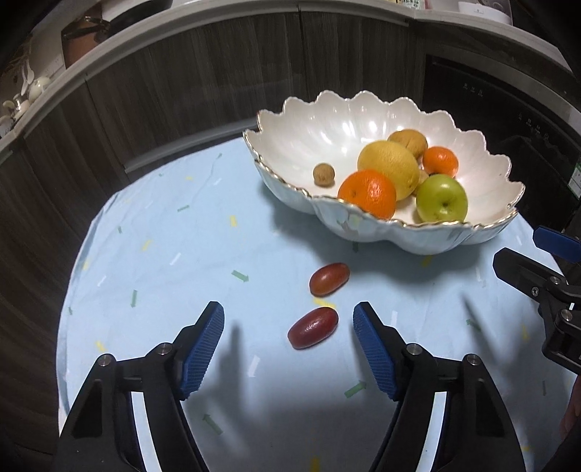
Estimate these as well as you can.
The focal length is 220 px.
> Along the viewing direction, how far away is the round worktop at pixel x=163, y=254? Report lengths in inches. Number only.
7.4
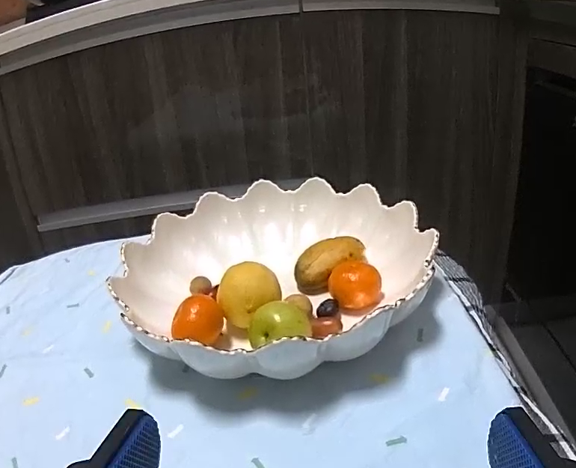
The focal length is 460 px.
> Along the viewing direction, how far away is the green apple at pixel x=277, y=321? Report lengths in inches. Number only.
13.0
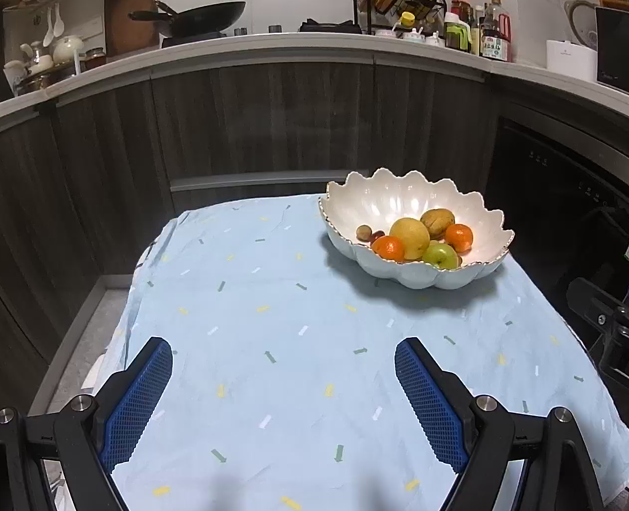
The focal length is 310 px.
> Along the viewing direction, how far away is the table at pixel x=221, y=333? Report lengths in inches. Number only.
12.0
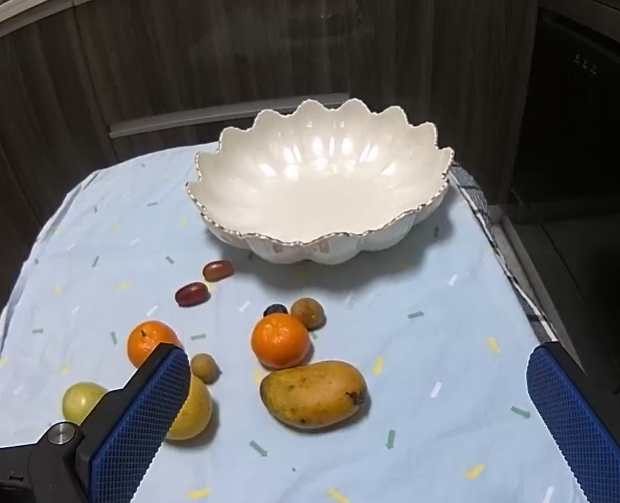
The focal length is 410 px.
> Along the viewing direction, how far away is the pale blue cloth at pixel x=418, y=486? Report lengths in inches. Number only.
9.3
